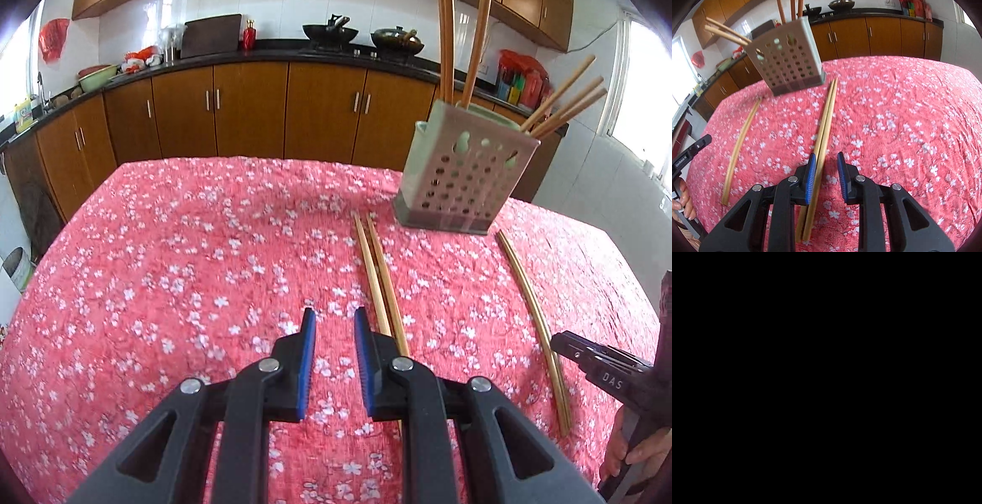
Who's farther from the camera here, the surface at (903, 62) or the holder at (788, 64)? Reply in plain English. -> The surface at (903, 62) is more distant.
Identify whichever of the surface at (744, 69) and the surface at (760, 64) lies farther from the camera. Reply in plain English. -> The surface at (744, 69) is the more distant one.
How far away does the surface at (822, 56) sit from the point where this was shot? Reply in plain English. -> Looks like 115.7 cm.
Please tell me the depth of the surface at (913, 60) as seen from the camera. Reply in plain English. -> About 24.0 cm.
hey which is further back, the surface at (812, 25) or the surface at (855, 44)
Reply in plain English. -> That's the surface at (855, 44).
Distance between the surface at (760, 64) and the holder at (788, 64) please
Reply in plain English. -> It comes to 6.2 cm.
